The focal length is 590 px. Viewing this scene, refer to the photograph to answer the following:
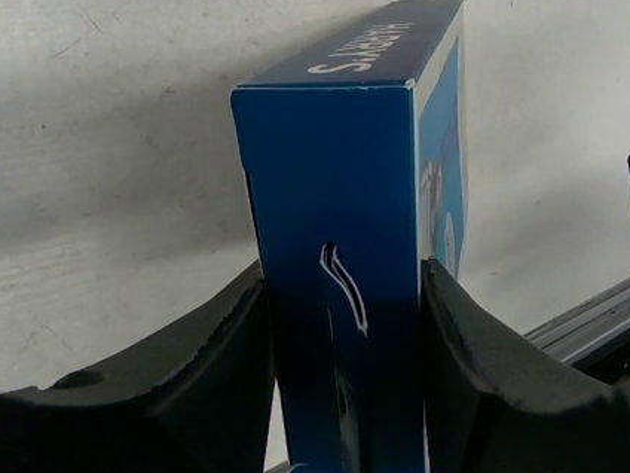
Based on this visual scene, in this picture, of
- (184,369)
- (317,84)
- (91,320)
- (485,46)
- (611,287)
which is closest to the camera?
(184,369)

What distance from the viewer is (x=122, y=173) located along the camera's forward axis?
0.230 meters

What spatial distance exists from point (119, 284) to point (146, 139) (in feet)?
0.192

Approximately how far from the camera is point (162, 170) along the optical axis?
0.781 ft

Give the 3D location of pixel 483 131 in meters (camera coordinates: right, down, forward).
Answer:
(0.099, -0.061, 0.332)

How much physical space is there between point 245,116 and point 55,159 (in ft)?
0.446

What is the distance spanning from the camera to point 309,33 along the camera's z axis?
0.257m

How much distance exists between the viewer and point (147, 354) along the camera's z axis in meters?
0.088

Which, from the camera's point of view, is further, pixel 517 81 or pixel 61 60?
pixel 517 81

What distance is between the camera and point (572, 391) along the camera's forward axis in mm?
66

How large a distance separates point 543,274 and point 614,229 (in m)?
0.092

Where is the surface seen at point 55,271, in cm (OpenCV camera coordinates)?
(-9.5, 1.3, 22.6)

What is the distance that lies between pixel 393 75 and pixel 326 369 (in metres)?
0.064

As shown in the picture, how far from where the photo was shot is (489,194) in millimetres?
348

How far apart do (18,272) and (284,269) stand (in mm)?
140

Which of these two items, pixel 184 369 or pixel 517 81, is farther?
pixel 517 81

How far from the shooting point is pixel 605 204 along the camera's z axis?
1.388 ft

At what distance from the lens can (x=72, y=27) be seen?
20.8 cm

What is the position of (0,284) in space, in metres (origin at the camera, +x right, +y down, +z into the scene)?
(-0.110, 0.017, 0.218)

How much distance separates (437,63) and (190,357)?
95 millimetres

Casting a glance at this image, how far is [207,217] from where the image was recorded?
254 millimetres

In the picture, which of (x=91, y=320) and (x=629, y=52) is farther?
(x=629, y=52)

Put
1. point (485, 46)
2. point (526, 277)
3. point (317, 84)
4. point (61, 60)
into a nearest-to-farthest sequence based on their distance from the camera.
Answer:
point (317, 84) → point (61, 60) → point (485, 46) → point (526, 277)
